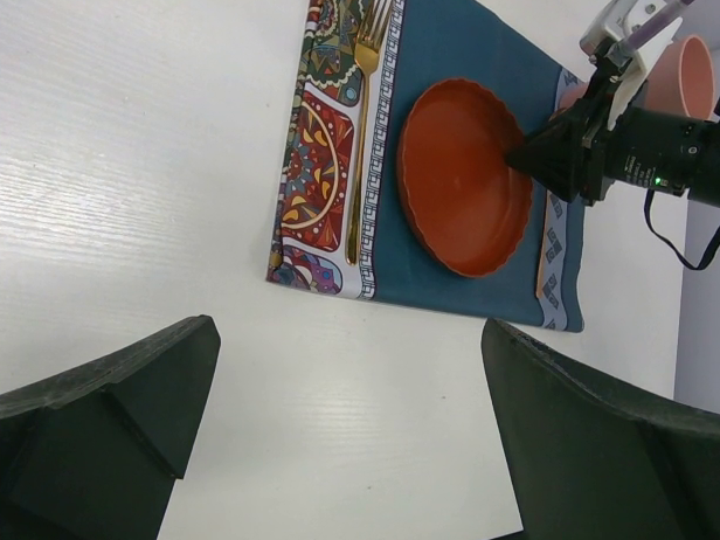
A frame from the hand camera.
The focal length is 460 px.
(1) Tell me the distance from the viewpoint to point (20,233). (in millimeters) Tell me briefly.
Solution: From where the picture was taken, point (20,233) is about 236 millimeters away.
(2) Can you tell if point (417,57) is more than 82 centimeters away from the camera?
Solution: No.
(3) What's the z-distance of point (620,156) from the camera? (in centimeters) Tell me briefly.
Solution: Point (620,156) lies at roughly 35.5 centimeters from the camera.
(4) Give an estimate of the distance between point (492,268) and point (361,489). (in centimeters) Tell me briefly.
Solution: Straight-line distance, point (492,268) to point (361,489): 22.6 centimeters.
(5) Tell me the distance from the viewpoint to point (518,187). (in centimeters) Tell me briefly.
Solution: Looking through the camera, point (518,187) is about 46.6 centimeters away.
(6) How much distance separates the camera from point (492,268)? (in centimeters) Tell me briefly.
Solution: Relative to the camera, point (492,268) sits at a depth of 43.0 centimeters.
